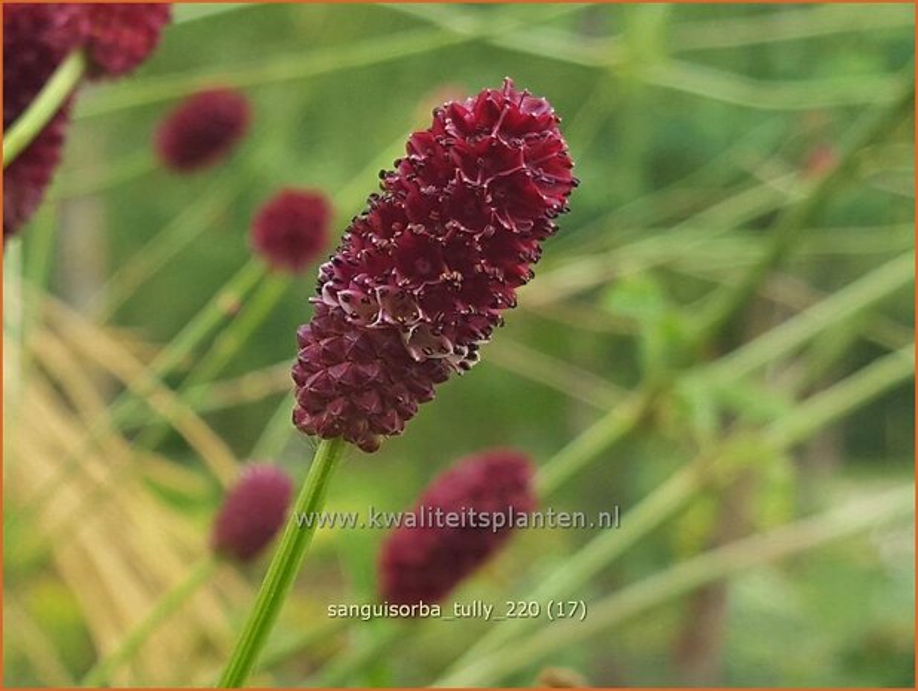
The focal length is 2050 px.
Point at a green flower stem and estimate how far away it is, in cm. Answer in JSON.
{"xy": [150, 623], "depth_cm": 24.5}
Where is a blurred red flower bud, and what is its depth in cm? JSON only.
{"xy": [202, 130], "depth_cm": 30.5}
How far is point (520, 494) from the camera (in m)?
0.258
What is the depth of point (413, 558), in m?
0.252
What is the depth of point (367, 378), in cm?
17.8
